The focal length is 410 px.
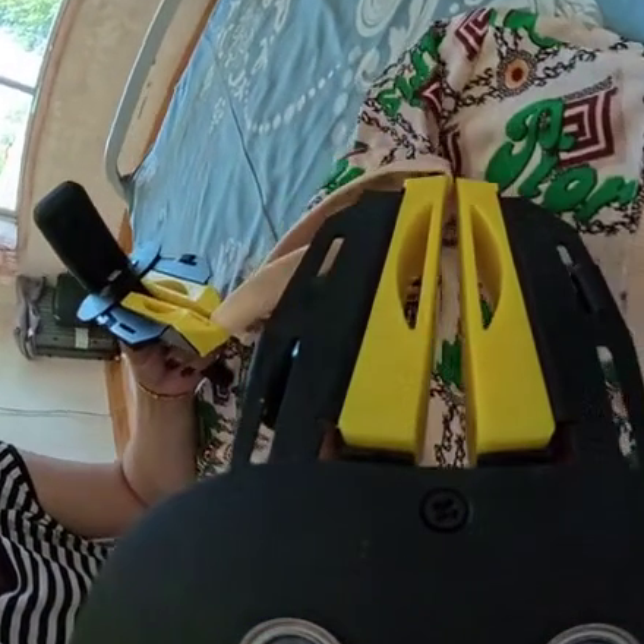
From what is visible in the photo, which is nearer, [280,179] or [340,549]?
[340,549]

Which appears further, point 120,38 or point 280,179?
point 120,38

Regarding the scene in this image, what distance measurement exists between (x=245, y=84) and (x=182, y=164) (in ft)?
0.79

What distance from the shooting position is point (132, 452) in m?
0.53

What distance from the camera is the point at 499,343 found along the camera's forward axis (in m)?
0.07

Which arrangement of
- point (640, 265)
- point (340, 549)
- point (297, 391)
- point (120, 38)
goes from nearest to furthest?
point (340, 549)
point (297, 391)
point (640, 265)
point (120, 38)

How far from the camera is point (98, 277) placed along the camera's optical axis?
366 millimetres

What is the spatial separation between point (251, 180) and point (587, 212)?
387 millimetres

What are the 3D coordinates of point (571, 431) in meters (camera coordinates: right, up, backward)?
(0.039, -0.020, -0.060)

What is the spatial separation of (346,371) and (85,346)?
4735 mm

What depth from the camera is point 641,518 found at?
1.71 inches

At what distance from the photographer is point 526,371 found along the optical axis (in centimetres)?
6.9

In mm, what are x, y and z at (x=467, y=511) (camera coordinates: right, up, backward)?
(18, -27, -52)

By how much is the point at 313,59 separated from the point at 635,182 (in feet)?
1.15

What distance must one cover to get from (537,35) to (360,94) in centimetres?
17.4

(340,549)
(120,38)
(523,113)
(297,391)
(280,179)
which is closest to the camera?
(340,549)

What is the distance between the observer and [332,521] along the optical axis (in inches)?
2.16

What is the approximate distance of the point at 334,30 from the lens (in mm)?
337

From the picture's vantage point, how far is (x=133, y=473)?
1.793 ft

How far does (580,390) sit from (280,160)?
394mm

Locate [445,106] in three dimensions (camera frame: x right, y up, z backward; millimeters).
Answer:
(67, 120, -200)

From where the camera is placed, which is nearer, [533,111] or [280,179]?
[533,111]

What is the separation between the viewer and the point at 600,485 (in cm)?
4.8
